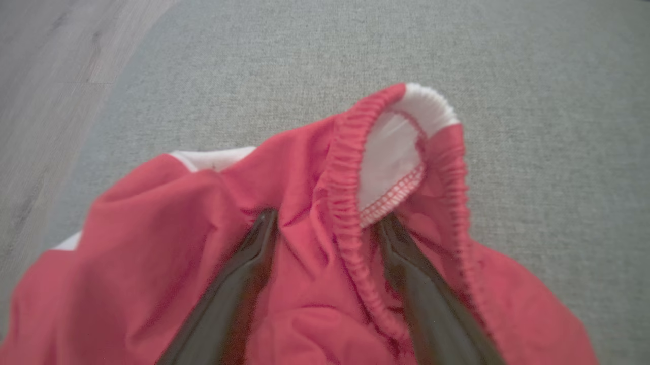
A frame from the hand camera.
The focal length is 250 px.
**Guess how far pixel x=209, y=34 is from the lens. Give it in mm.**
roughly 156 millimetres

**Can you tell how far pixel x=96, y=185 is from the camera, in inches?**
roughly 5.1 inches

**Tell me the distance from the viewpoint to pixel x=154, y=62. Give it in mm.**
roughly 153 millimetres

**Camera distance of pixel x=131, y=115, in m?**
roughly 0.141 metres

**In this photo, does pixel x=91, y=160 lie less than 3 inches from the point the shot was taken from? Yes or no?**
no

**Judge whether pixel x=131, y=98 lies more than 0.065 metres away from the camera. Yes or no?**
yes

